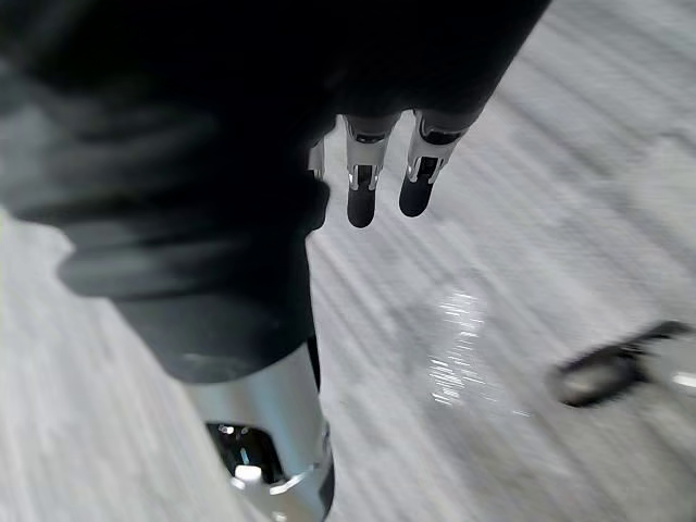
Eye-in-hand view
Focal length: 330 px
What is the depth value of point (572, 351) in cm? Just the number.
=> 52.0
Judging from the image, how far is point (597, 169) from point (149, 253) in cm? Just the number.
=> 70.0
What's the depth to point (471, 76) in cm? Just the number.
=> 6.3
